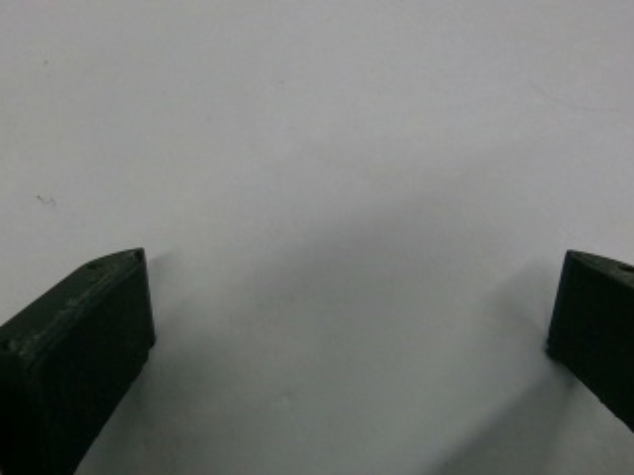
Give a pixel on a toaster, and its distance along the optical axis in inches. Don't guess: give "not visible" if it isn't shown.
not visible
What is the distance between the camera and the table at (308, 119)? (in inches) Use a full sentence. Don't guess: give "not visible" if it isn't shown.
The distance from the camera to the table at (308, 119) comes out to 5.1 inches.
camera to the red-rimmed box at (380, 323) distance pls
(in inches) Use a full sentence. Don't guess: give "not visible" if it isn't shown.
not visible
